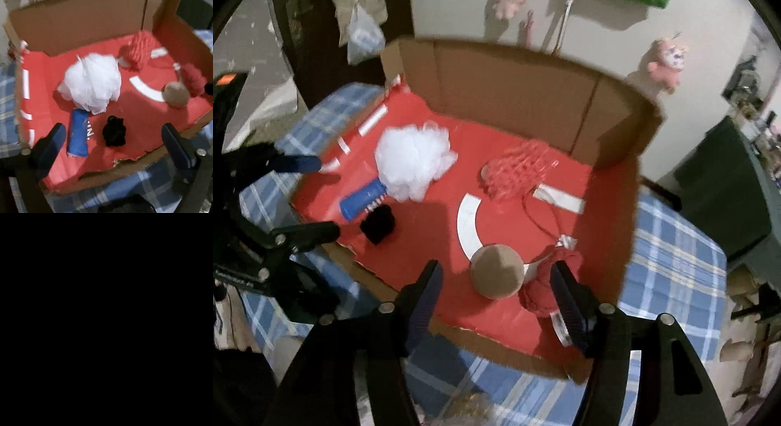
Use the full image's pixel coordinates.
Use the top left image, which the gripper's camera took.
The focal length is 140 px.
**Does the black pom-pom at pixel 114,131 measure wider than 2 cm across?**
yes

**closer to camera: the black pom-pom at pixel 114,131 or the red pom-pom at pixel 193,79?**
The black pom-pom sits closer.

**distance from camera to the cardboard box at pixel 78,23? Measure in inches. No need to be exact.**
I'd estimate 10 in.

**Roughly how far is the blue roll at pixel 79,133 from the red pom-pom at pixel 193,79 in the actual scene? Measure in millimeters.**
238 mm

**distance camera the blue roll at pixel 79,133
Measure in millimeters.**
Around 187 mm.

